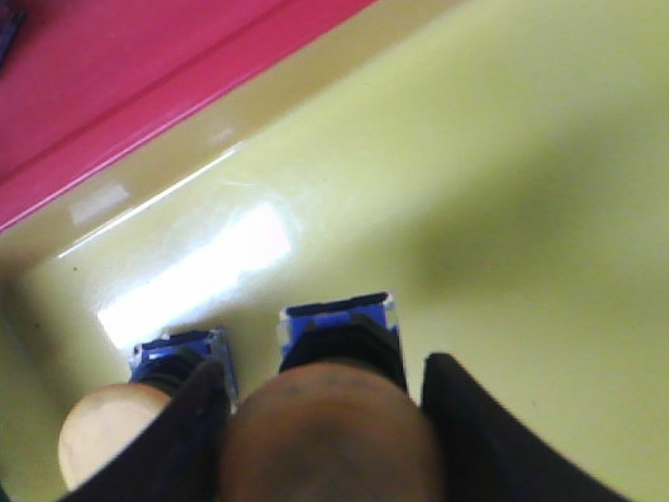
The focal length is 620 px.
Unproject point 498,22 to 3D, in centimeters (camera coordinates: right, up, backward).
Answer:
(6.0, 8.3, -22.8)

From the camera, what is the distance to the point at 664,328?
0.765 feet

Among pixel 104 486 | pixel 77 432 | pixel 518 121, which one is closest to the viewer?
pixel 104 486

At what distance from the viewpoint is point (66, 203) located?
0.216 meters

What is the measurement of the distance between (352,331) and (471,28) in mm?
145

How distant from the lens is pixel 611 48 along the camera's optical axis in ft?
0.744

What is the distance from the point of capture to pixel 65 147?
20.9 cm

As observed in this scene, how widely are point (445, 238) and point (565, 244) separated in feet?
0.143

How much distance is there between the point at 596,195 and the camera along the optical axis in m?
0.231

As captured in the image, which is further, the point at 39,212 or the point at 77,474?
the point at 39,212

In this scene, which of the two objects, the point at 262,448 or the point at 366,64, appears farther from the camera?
the point at 366,64

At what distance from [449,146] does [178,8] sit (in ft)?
0.373

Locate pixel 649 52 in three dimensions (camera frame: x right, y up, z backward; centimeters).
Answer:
(11.2, 7.1, -22.6)

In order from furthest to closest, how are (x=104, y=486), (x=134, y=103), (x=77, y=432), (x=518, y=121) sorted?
(x=518, y=121)
(x=134, y=103)
(x=77, y=432)
(x=104, y=486)

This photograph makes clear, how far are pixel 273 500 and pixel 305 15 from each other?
0.524ft

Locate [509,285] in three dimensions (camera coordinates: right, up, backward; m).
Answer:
(0.065, -0.013, -0.235)

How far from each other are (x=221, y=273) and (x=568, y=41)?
0.154 metres

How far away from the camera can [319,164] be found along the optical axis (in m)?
0.236

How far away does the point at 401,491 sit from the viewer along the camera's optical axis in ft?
0.288

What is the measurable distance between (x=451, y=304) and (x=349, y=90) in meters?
0.089

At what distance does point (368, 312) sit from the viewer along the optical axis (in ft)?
0.492

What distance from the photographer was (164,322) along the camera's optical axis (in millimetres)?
243

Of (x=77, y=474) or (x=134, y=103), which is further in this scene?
(x=134, y=103)
